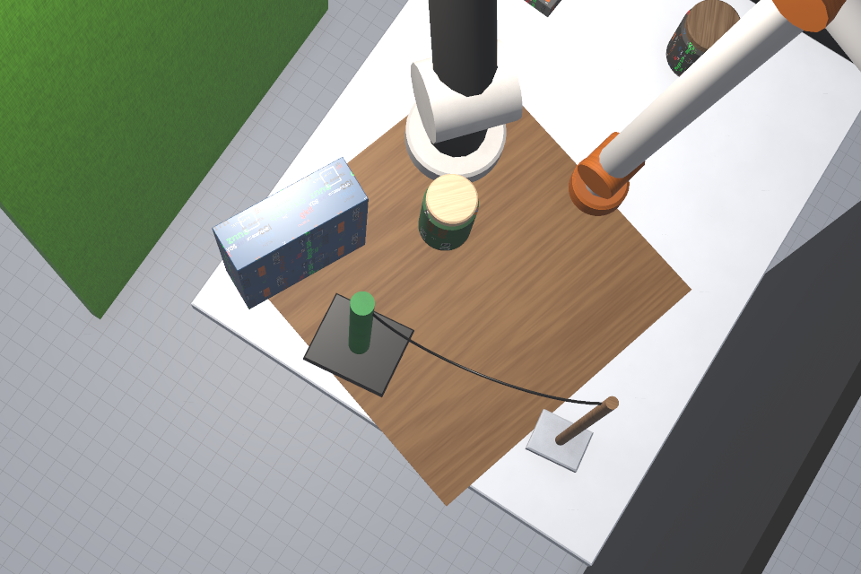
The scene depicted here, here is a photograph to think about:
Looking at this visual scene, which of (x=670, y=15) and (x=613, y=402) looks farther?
(x=670, y=15)

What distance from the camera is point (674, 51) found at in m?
1.67

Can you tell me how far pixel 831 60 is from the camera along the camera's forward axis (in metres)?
1.73

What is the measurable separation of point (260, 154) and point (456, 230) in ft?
3.61

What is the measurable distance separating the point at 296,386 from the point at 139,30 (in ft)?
2.80

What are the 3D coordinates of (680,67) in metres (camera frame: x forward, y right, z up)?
(1.682, 0.324, 0.285)

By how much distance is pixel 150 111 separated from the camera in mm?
2046

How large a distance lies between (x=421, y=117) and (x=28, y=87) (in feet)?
1.62

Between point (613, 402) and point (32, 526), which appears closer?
point (613, 402)

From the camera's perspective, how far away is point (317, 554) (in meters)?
2.38

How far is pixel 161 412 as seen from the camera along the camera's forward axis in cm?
242.3

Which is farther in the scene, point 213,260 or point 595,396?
point 213,260

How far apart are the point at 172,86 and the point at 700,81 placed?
109.1 centimetres

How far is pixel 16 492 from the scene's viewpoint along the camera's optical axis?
2.37 m

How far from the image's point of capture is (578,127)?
1.68 meters

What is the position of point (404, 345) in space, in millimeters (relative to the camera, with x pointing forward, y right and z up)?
(1583, -31, -72)

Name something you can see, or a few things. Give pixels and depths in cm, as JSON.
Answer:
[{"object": "jar", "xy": [447, 212], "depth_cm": 151.7}]

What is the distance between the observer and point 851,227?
2.00 m
